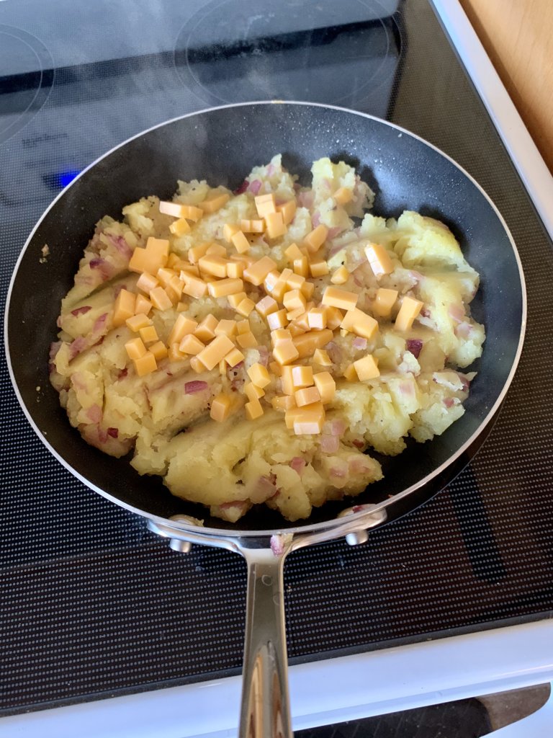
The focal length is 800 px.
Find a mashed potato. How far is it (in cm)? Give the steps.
Pixel: (194, 389)
Opposite edges: (53, 377), (469, 312)
Size in pixels = sqrt((469 - 53)**2 + (377 - 312)**2) = 421 px
Physical size ~ 22.0 cm
Depth = focal length * physical size / size in pixels = 800 * 22.0 / 421 = 41.8 cm
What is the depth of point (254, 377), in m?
0.406
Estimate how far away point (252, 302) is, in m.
0.437
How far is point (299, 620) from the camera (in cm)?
36.4
